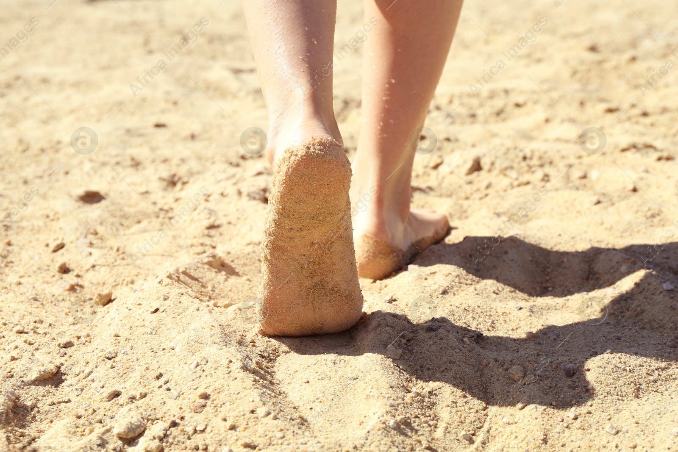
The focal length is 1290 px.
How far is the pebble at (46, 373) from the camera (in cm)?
103.5
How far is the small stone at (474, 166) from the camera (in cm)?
146.0
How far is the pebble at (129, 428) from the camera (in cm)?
96.9
